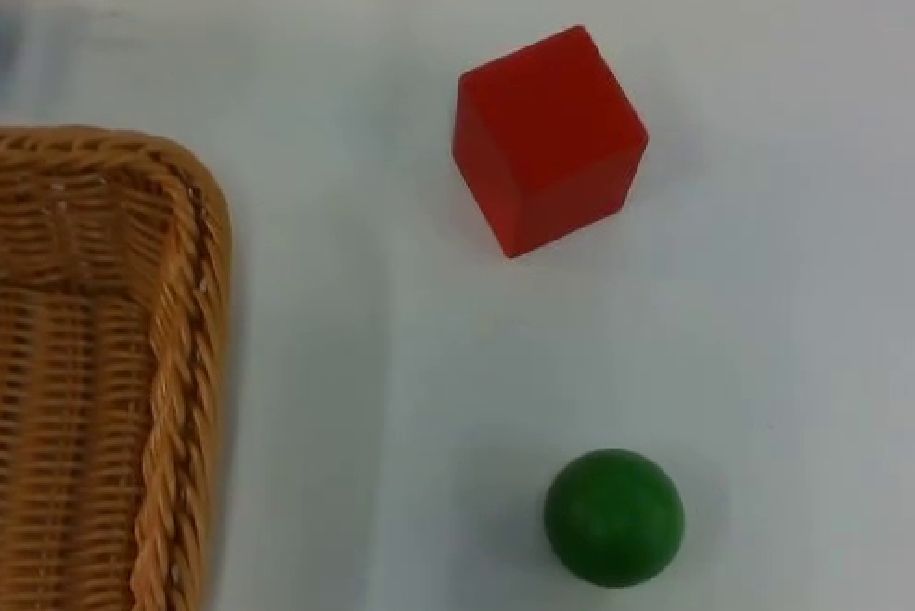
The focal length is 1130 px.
> I'm curious how wide the green ball at [615, 519] is.
Roughly 4.3 cm
> How much distance lies between the red cube at [550, 138] and the green ball at [615, 519], point to point?
Roughly 13.0 cm
